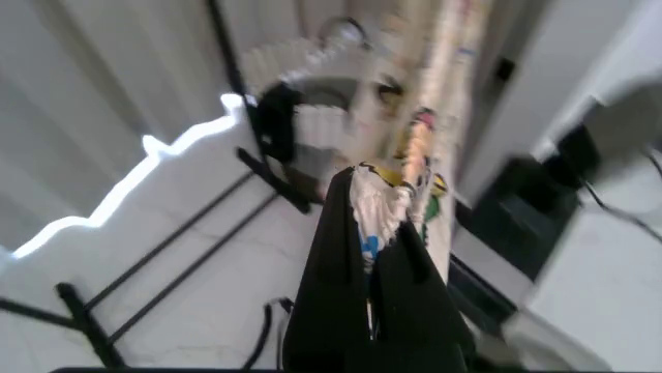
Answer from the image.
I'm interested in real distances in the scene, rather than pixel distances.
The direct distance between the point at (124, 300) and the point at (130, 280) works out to 6.5 centimeters.
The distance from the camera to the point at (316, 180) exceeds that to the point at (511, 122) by 25.2 centimeters.
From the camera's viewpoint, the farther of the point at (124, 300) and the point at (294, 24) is the point at (294, 24).
